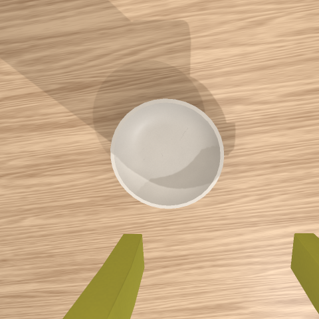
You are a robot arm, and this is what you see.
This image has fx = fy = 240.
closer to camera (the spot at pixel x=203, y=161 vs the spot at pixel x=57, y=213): the spot at pixel x=203, y=161
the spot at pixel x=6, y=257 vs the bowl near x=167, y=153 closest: the bowl near x=167, y=153
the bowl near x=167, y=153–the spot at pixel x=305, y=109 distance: 124 mm
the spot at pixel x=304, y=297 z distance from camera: 243 mm
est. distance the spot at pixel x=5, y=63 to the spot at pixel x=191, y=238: 226 mm
